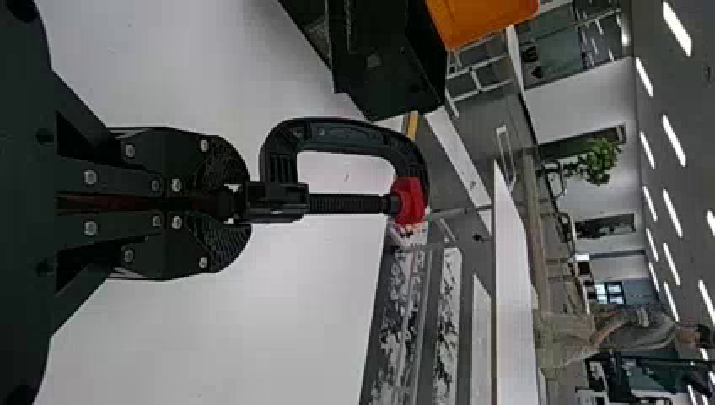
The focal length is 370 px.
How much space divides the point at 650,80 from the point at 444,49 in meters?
8.76

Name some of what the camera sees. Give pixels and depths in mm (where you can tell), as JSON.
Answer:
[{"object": "clamp", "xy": [344, 132]}, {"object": "orange bin", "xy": [476, 17], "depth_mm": 711}]

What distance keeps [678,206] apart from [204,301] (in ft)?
30.90

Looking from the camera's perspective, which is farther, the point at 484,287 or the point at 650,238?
the point at 650,238

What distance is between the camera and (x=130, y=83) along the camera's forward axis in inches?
13.11

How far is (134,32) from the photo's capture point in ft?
1.13

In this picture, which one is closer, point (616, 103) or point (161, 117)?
point (161, 117)

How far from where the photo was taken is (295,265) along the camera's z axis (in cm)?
47.0

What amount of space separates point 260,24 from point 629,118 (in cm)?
966.3

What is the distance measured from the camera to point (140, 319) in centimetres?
30.4

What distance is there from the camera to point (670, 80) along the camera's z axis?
6287 millimetres

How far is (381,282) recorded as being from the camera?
2092 millimetres

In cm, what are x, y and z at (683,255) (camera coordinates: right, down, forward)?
(663.5, 113.4, 751.3)

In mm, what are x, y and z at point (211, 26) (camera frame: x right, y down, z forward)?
(-178, -205, 426)

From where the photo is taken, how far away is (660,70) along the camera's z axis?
6586mm

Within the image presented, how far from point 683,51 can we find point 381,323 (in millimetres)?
6691

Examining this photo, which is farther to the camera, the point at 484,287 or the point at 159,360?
the point at 484,287

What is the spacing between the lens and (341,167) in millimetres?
600
